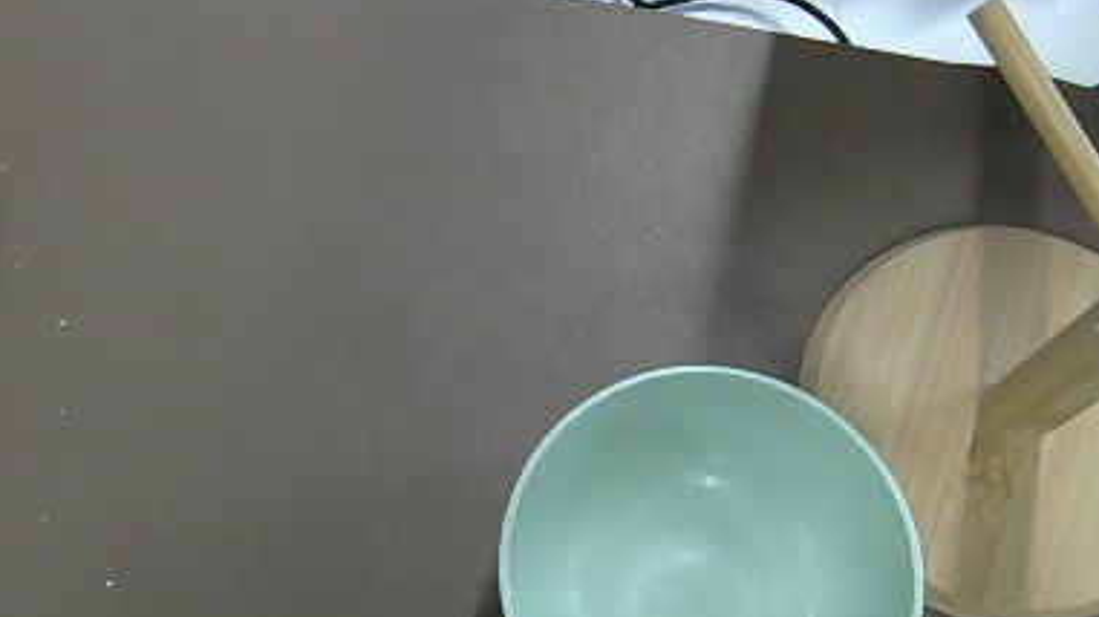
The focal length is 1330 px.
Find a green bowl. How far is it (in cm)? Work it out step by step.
Location: (708, 543)
Edges: (500, 576), (921, 576)
Span in the image = 921 - 500 = 421 px
Real span: about 13.4 cm
Distance from the camera = focal length * real span / span in the image = 1330 * 13.4 / 421 = 42.3 cm
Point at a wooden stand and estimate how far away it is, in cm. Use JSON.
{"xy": [1022, 376], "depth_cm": 44.2}
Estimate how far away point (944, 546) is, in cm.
47.2
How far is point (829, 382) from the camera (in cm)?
49.0
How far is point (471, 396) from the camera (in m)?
0.497
